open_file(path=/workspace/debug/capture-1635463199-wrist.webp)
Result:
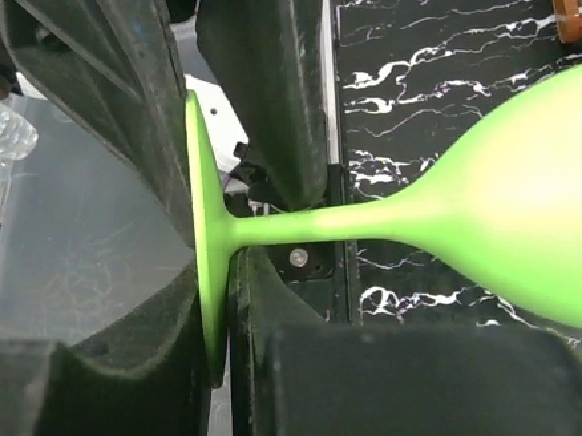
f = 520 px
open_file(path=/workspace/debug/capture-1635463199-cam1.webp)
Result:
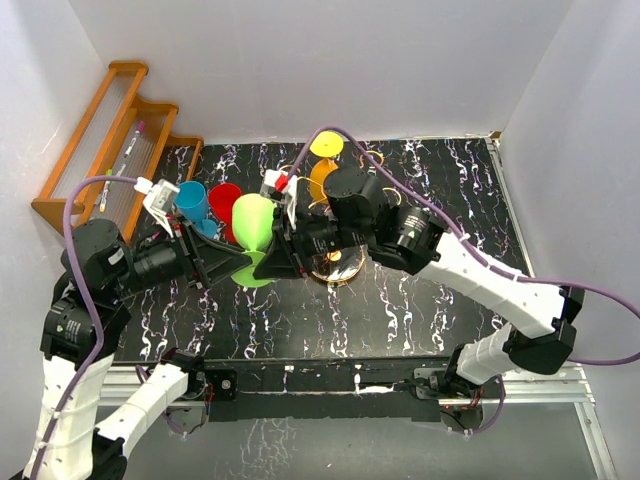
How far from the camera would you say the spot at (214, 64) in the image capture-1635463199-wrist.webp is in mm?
Maybe 163 millimeters.
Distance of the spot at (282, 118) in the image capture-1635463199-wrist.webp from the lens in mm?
The spot at (282, 118) in the image capture-1635463199-wrist.webp sits about 135 millimeters away.
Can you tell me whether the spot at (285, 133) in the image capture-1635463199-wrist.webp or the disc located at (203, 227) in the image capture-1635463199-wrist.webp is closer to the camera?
The closer one is the disc located at (203, 227) in the image capture-1635463199-wrist.webp.
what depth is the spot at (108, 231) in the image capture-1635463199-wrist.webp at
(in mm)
Roughly 658 millimeters from the viewpoint.
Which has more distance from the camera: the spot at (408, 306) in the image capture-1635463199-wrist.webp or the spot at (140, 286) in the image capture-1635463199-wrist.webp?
It would be the spot at (140, 286) in the image capture-1635463199-wrist.webp.
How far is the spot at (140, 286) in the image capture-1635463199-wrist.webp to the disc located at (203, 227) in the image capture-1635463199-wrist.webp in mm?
It's about 536 millimeters.
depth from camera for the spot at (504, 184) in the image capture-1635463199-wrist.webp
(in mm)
The depth is 128 millimeters.
